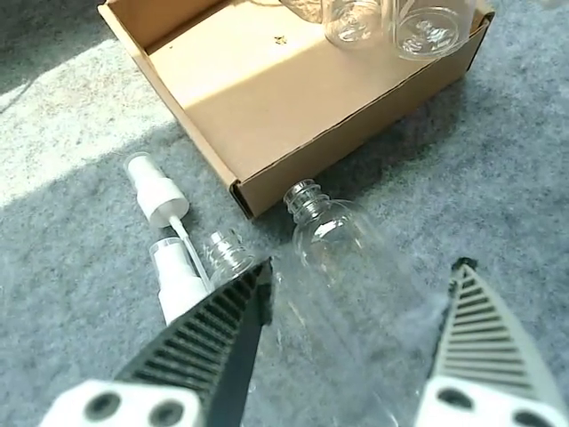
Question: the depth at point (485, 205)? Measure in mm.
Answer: 200 millimeters

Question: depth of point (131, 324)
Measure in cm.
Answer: 20.4 centimeters

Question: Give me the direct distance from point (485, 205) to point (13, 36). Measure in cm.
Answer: 33.9 centimeters

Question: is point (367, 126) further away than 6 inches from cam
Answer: yep

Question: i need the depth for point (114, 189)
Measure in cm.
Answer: 23.5 centimeters

